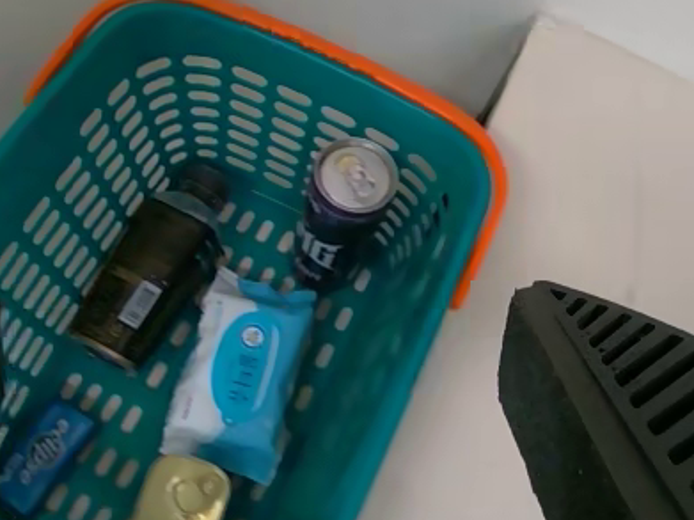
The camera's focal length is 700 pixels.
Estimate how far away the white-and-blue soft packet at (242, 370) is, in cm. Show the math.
Actual span: about 13.7 cm
Endpoints: (215, 463), (267, 286)
Span in the image = sqrt((267 - 215)^2 + (463 - 286)^2) = 184 px
Distance from the camera = focal length * actual span / span in the image = 700 * 13.7 / 184 = 52.1 cm
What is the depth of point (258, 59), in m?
0.47
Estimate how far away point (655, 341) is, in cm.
9.3
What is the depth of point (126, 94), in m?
0.47
